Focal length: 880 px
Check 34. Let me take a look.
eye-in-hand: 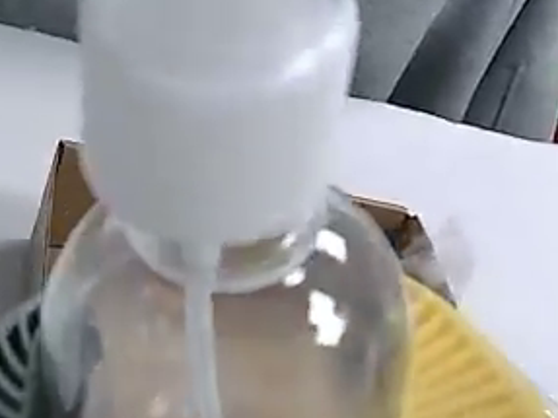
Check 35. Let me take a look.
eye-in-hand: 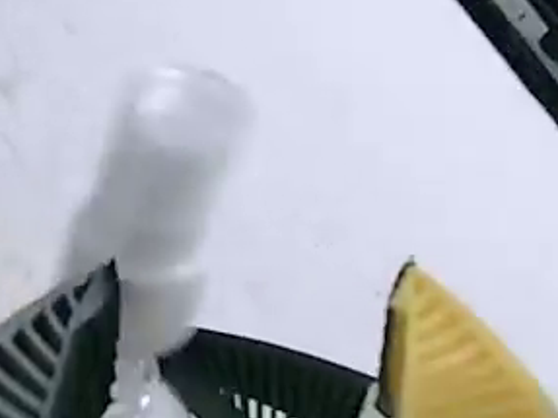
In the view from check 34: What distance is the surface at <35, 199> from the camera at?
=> 36.6 cm
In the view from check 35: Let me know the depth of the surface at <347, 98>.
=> 47.8 cm
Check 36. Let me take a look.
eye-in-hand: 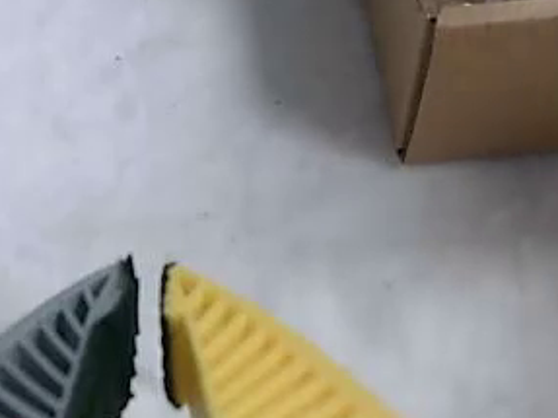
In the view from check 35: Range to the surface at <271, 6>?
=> 50.0 cm
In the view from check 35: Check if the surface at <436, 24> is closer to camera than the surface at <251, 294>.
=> no
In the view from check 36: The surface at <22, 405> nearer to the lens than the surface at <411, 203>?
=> yes
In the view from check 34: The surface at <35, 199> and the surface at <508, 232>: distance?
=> 25.1 cm
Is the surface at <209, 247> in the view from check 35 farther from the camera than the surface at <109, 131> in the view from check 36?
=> yes
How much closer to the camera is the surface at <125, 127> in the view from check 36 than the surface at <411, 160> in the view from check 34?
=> 27.9 cm
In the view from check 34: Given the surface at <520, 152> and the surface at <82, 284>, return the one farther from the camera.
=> the surface at <520, 152>
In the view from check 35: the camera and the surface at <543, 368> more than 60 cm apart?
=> no
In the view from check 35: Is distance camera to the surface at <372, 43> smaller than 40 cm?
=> no
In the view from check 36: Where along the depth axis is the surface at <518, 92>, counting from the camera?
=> 18.9 cm
